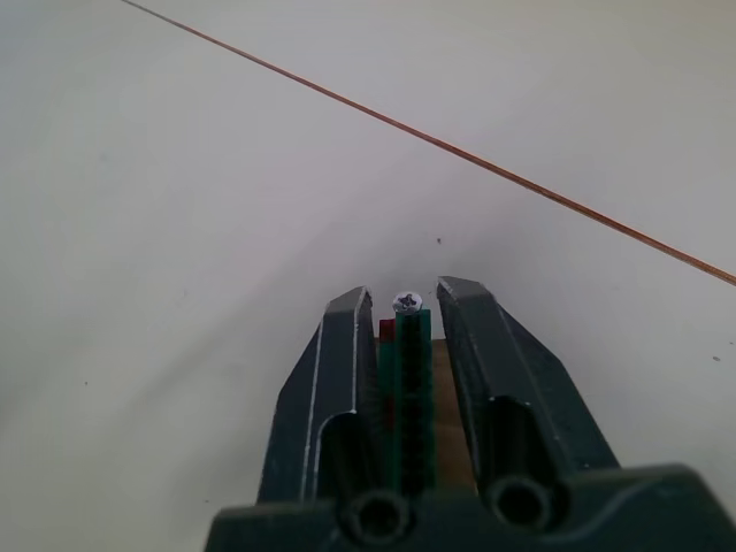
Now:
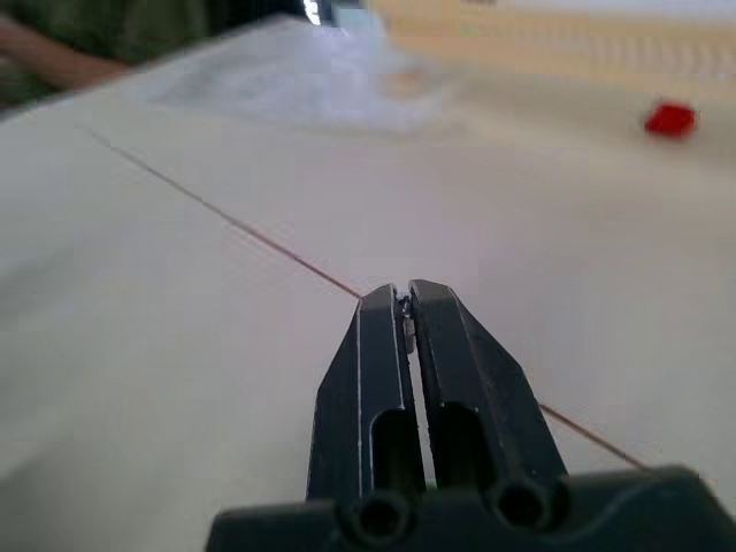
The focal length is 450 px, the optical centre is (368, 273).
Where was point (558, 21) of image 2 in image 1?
out of view
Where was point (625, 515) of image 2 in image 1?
on the gripper
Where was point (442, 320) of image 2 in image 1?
on the gripper
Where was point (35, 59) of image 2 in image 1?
out of view
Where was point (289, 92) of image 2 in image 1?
out of view
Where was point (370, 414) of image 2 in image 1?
on the gripper
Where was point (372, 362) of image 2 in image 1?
on the gripper
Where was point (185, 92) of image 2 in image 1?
out of view
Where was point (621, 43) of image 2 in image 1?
out of view
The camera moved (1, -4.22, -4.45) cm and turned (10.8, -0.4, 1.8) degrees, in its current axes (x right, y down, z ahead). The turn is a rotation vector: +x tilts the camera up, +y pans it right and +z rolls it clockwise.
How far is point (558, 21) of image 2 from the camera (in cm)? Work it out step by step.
In image 1: out of view, so can't triangulate
Depth ~ 32.9 cm
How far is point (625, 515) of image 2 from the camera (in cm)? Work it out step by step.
In image 1: it moves with the camera, so can't triangulate
Depth ~ 4.7 cm
